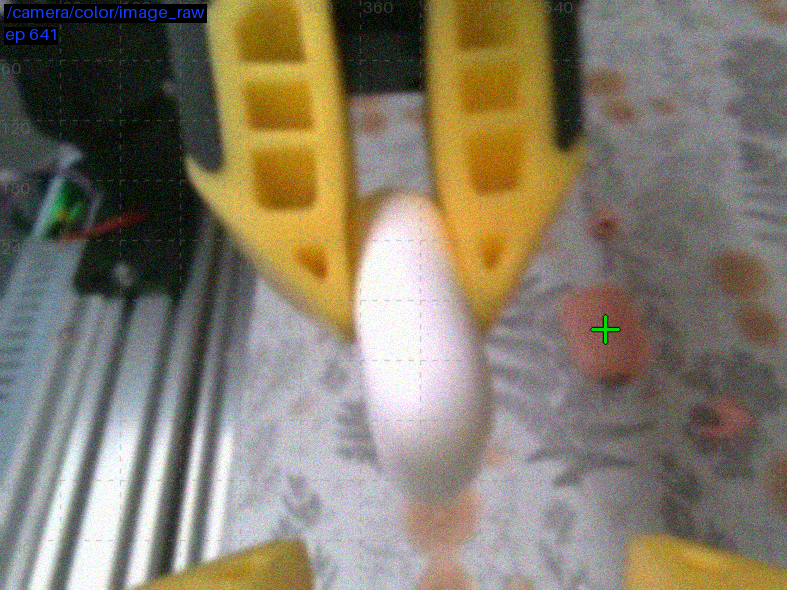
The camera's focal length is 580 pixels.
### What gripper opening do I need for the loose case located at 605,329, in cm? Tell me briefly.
My estimate is 5 cm.

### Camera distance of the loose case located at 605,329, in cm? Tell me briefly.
About 34 cm from the camera.

